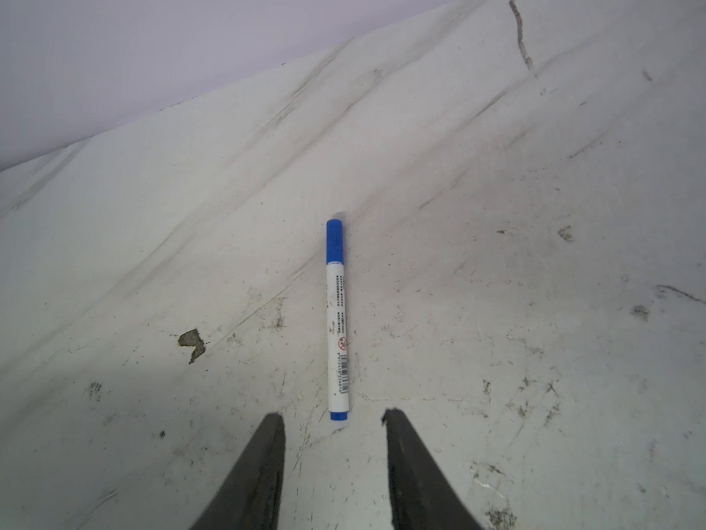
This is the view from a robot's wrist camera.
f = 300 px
Prompt: What's the depth to the spot at (645, 187)?
Response: ~0.200 metres.

Prompt: The spot at (177, 355) is how far from the spot at (248, 460)?
Response: ~0.234 metres.

Prompt: What's the z-distance of the spot at (661, 407) from the camera?
Response: ~0.174 metres.

Prompt: How far is the spot at (177, 355) from me, looking through this camera?
Response: ~0.261 metres.

